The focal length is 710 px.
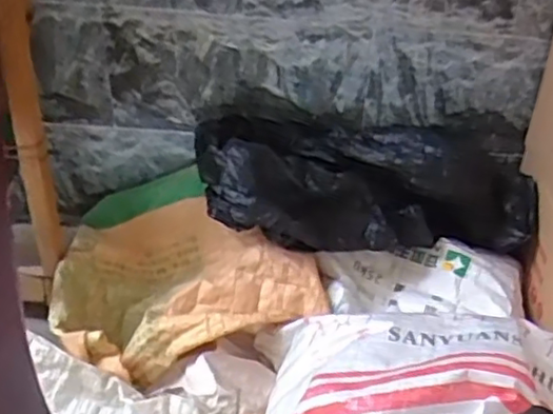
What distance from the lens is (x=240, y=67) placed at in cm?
111.0

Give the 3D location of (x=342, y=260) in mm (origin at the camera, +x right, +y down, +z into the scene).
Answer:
(103, 83, 1086)

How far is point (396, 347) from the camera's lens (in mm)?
798

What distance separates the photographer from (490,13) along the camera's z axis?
110.3 centimetres

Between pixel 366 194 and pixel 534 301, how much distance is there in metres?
0.337

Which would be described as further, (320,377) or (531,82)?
(531,82)

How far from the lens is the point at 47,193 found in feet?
3.415

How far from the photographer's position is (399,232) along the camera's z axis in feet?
3.514

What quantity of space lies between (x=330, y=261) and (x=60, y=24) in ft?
1.692

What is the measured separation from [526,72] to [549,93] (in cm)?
6.7

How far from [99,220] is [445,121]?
0.598m

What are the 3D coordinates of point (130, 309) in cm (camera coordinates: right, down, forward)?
(-22.3, 15.8, 110.3)

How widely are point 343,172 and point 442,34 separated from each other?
10.95 inches

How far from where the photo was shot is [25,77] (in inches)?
38.64

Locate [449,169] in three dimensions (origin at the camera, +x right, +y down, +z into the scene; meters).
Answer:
(0.262, -0.058, 1.063)

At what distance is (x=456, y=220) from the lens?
3.570ft

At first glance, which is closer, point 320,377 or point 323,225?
point 320,377

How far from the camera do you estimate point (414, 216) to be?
1079 mm

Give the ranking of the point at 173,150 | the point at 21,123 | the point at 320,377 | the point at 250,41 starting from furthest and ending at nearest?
the point at 173,150
the point at 250,41
the point at 21,123
the point at 320,377

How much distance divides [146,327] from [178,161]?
0.327 m

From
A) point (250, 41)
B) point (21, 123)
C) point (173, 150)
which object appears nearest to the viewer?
point (21, 123)

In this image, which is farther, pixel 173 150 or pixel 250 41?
pixel 173 150

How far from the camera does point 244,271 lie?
101.7 centimetres
